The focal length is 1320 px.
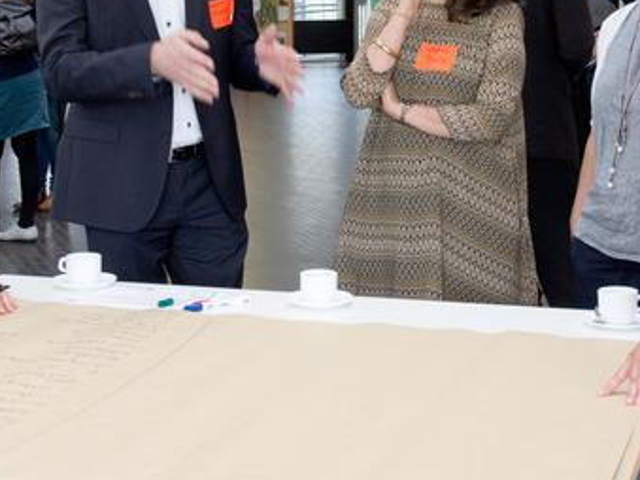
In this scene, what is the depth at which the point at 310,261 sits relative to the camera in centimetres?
651

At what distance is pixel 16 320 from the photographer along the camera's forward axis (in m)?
2.28

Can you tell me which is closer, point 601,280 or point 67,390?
point 67,390

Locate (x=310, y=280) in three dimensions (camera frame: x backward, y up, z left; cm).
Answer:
(-239, -7, 2)

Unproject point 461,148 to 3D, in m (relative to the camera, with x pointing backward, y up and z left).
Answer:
(-3.01, 0.21, -0.33)

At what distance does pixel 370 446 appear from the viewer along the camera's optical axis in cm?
167

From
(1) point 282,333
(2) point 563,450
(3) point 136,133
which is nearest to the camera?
(2) point 563,450

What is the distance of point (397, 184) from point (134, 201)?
2.02ft

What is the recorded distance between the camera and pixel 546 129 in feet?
13.9

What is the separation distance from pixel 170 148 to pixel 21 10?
165 inches

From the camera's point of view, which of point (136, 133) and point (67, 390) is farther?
point (136, 133)

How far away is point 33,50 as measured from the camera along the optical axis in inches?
266

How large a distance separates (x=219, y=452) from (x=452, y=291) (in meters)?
1.46

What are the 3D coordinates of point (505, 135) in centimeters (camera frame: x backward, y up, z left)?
(-303, 24, -43)

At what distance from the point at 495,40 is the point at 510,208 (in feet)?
1.29

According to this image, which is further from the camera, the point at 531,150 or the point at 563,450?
the point at 531,150

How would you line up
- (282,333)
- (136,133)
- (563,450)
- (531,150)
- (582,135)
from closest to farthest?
(563,450) < (282,333) < (136,133) < (531,150) < (582,135)

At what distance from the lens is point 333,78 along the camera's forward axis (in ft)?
57.2

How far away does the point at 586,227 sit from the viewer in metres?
2.93

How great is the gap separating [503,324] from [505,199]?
0.80 m

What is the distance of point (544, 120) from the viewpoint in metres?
4.23

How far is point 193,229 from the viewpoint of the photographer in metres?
2.96

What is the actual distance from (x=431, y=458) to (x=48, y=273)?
492cm
